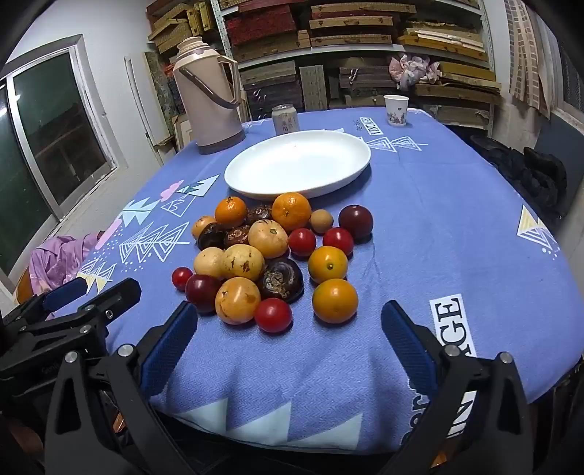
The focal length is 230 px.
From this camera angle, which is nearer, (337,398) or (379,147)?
(337,398)

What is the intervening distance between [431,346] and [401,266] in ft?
0.508

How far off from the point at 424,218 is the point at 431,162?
7.03 inches

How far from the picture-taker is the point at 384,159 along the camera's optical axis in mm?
376

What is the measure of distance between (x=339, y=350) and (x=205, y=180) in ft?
1.430

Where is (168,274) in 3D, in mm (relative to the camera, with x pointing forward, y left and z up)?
(268, 161, -45)

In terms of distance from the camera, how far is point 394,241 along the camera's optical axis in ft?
0.770

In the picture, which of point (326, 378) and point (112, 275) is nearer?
point (326, 378)

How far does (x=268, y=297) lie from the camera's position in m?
0.201

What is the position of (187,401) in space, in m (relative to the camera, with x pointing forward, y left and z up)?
(0.143, 0.087, -0.139)

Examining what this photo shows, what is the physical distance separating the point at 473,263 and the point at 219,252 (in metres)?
0.286

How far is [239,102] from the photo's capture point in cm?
57.2

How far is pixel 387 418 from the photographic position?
0.356ft

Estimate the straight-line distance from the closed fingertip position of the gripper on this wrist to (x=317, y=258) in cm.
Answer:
7.6

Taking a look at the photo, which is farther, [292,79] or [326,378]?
[292,79]

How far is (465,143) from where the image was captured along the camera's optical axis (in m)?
0.380

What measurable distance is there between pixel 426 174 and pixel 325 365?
33.5 centimetres

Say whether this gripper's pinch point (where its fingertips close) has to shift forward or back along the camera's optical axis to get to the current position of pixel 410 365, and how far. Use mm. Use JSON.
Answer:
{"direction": "back", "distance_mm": 55}

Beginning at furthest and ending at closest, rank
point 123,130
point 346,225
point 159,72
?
point 159,72 > point 123,130 > point 346,225

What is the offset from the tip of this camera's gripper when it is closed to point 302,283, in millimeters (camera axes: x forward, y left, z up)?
(78, -12, -3)

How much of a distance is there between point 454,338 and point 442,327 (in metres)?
0.016

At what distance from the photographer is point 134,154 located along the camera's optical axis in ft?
4.006

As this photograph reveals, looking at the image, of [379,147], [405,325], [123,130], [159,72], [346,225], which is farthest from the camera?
[159,72]

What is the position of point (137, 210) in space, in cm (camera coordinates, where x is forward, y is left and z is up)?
(44.0, 35.7, 7.1)

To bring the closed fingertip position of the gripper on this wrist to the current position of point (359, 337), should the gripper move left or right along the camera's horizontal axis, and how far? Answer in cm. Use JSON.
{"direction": "right", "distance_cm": 5.7}

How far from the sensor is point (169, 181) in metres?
0.524

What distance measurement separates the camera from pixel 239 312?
0.177 metres
